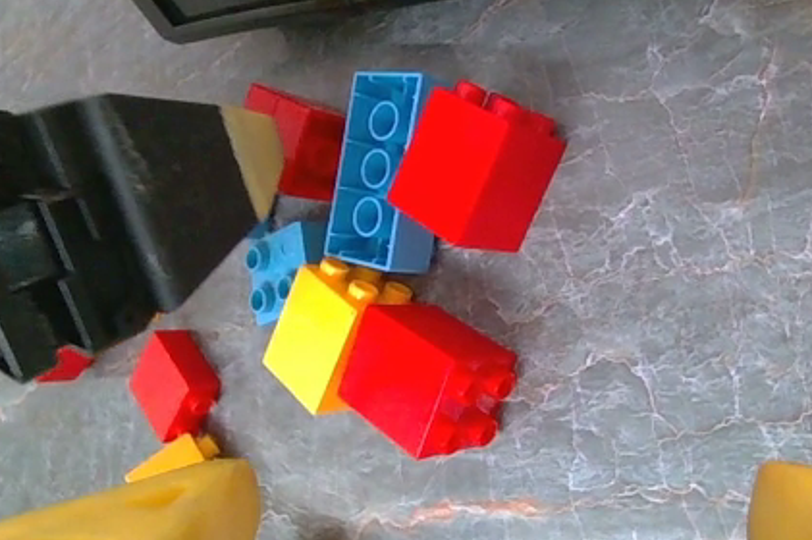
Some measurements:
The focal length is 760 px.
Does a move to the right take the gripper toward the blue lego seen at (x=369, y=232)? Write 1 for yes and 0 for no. 0
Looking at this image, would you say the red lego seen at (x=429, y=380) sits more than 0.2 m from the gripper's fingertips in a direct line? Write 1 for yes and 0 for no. 0
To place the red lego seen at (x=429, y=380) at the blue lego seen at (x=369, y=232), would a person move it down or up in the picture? up
